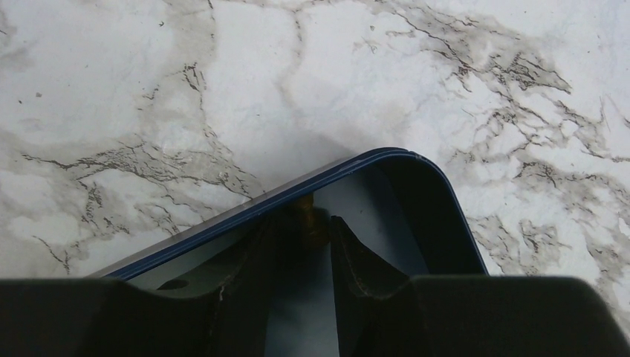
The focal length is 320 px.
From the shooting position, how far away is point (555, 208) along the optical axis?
0.180m

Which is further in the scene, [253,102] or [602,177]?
[602,177]

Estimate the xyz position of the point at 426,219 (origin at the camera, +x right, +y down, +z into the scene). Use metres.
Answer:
(0.046, 0.016, 0.136)

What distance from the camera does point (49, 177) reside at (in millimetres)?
141

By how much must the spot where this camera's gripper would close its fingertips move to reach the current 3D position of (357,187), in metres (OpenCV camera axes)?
(0.027, -0.016, 0.009)

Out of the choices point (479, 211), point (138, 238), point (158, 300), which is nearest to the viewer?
point (158, 300)

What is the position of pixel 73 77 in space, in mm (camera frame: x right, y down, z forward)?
(-109, -47, 142)

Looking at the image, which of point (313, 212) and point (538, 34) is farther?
point (538, 34)

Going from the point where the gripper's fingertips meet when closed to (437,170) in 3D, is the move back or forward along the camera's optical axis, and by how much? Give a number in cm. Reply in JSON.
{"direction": "back", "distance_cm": 4.6}

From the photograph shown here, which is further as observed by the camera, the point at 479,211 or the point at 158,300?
the point at 479,211

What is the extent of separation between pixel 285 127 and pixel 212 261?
0.082 m

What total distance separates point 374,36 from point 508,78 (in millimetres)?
79

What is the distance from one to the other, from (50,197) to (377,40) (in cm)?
17.0

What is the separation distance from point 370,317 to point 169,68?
0.146 metres

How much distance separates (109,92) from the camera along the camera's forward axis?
5.69 inches

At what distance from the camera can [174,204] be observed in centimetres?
14.9

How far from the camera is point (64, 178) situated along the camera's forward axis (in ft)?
0.465

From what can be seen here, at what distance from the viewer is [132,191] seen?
14.6 centimetres

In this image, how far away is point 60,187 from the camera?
14.2 centimetres

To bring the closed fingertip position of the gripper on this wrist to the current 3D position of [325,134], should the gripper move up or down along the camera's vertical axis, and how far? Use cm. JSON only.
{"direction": "up", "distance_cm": 4.2}

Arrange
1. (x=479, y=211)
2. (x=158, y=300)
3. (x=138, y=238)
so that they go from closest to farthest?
(x=158, y=300)
(x=138, y=238)
(x=479, y=211)

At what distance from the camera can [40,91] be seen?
140 millimetres

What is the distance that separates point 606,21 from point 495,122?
9.2cm

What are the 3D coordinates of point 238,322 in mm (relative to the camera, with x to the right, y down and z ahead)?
(-19, 33, 75)

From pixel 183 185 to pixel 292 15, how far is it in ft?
0.319

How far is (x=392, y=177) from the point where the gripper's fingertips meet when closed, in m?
0.048

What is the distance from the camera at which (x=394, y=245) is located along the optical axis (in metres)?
0.162
